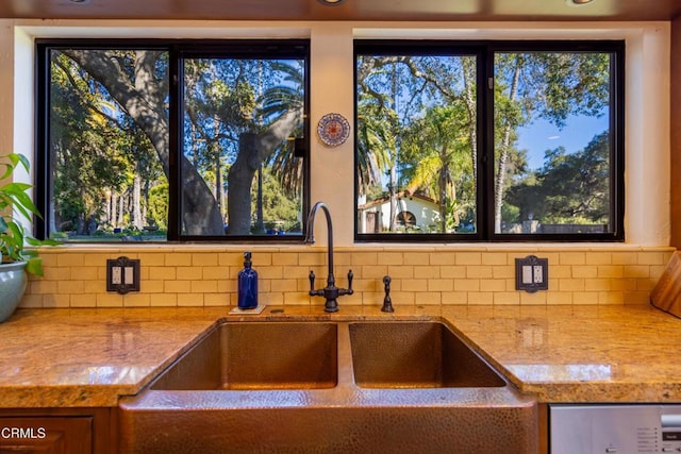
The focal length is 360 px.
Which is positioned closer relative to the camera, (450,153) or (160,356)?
(160,356)

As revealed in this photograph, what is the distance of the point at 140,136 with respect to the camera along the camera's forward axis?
166 cm

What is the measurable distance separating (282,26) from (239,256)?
40.0 inches

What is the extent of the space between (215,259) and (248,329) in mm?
343

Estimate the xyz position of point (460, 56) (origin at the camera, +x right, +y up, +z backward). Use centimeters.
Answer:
(56, 80, -168)

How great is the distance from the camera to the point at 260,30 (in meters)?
1.57

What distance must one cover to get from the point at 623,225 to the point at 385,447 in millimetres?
1561

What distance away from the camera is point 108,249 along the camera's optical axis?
1.49 m

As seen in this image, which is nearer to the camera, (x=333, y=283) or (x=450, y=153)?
(x=333, y=283)

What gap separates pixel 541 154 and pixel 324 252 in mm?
1105

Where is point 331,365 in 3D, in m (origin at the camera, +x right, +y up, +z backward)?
(-0.03, -0.51, -1.31)

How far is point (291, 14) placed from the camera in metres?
1.49

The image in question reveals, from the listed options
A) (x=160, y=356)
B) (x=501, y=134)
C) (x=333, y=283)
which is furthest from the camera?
(x=501, y=134)

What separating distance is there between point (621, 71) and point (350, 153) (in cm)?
131

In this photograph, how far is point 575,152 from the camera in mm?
1656

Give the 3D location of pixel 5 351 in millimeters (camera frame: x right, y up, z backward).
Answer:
(-909, -338, -967)

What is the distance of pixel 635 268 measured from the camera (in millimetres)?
1495

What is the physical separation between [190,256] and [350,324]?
72cm

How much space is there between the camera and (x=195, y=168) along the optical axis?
1663 mm

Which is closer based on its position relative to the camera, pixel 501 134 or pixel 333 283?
pixel 333 283

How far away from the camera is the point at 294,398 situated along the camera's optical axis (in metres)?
0.76

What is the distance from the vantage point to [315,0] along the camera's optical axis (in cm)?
139

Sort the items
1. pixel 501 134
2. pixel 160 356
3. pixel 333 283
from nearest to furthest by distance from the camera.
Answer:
pixel 160 356 → pixel 333 283 → pixel 501 134
